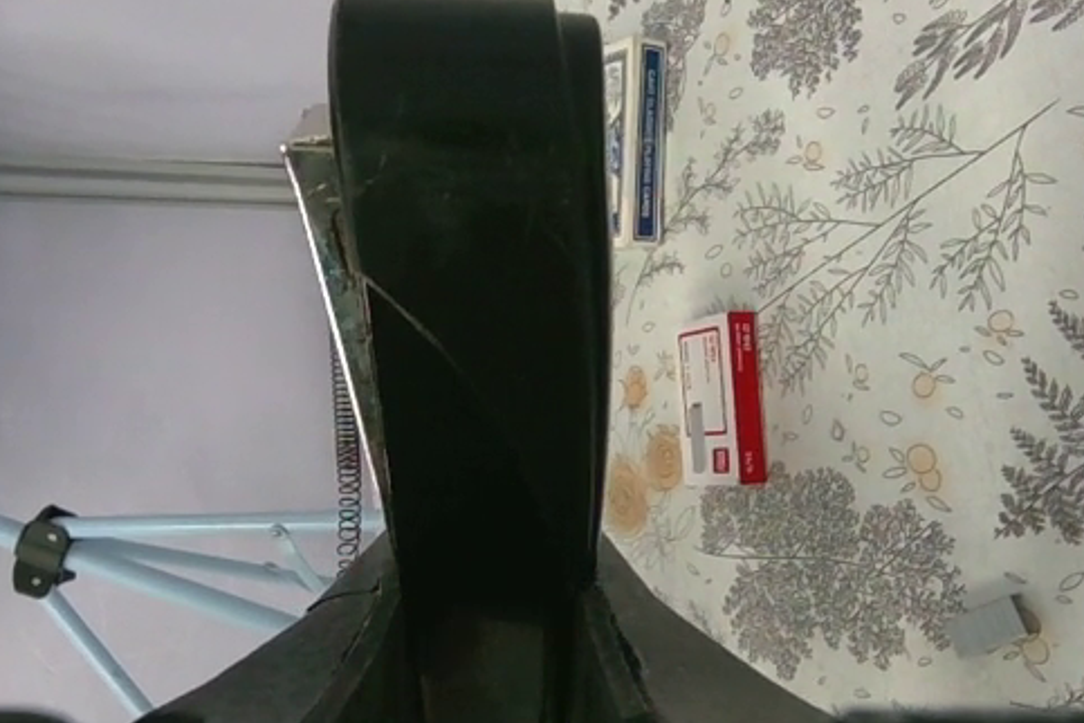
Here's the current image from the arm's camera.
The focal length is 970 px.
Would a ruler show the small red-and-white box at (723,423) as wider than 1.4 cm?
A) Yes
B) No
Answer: A
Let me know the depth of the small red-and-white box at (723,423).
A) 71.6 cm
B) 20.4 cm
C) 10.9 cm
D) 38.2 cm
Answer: D
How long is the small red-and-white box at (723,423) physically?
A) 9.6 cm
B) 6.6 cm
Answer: B
